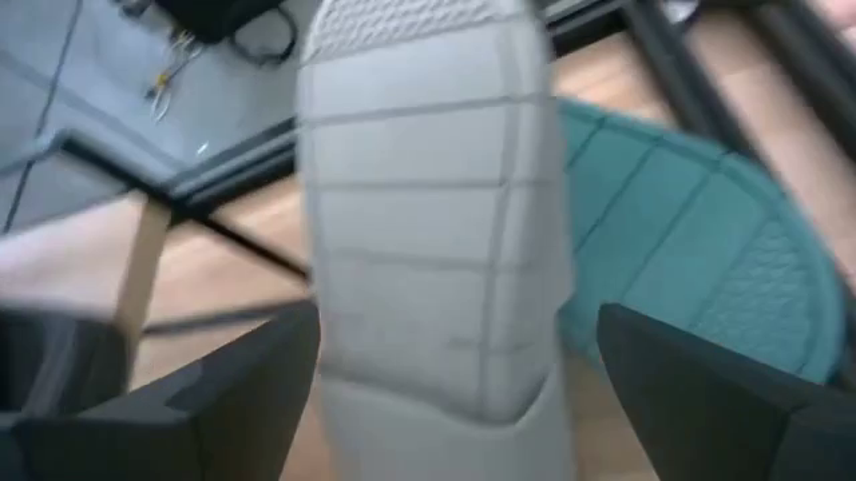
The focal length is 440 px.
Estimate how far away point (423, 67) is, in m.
0.15
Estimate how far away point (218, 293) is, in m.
0.35
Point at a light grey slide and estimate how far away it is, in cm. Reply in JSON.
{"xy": [432, 155], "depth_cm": 14.8}
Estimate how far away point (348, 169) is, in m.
0.17
